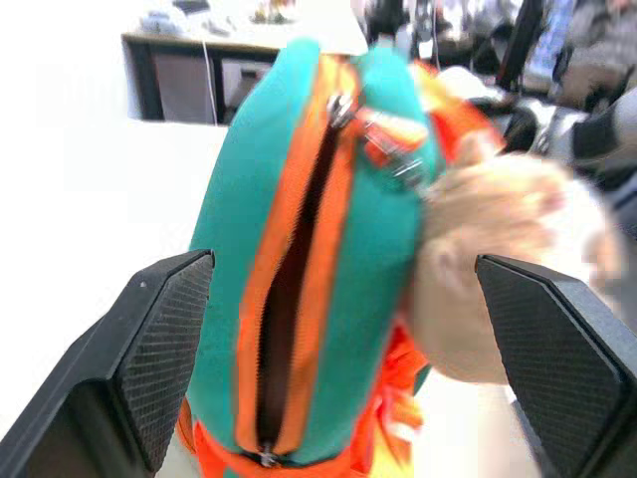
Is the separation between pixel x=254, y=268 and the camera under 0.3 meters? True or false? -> true
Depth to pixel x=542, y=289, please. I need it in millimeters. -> 77 millimeters.
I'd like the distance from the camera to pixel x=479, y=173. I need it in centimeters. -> Maybe 14.4 centimeters.
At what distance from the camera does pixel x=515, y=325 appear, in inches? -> 3.5 inches or so.
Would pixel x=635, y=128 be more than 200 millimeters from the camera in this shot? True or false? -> true
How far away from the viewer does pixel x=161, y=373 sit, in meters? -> Close to 0.072 meters.
